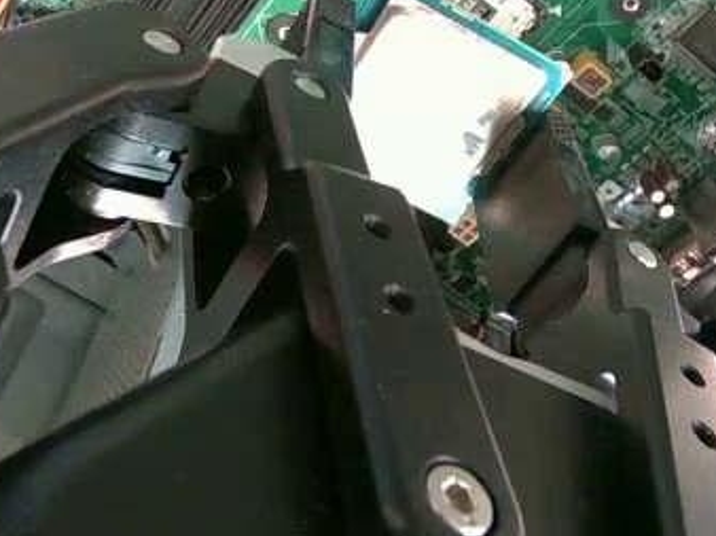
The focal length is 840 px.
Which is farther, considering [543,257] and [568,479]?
[543,257]

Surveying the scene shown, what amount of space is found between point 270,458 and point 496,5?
202 mm

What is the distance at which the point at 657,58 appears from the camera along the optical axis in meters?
0.252

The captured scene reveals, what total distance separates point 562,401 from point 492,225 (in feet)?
0.194

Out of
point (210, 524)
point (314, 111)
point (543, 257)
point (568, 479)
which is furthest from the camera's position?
point (543, 257)

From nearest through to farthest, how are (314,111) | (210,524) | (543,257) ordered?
1. (210,524)
2. (314,111)
3. (543,257)

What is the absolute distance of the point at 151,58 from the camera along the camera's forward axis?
0.100 meters

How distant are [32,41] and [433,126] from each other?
0.241ft

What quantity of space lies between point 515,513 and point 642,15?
0.699ft

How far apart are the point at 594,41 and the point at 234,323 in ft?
0.628

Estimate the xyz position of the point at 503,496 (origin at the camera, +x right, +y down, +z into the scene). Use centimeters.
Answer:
(1.2, 1.8, 6.9)

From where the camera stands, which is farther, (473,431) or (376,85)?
(376,85)

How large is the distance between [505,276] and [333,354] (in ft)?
0.224

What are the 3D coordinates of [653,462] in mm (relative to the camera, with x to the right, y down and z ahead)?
(29, 19, 84)

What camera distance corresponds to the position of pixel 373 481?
0.066m

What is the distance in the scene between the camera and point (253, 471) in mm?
69

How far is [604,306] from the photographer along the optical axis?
113 millimetres

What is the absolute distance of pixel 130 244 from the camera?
0.330 m

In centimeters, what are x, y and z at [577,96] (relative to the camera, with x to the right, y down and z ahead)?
(7.0, -5.5, 26.4)

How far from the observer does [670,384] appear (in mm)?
95

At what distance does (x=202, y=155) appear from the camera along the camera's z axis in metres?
0.109

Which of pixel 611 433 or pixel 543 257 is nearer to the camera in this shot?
pixel 611 433

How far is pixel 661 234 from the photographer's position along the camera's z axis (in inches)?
11.69
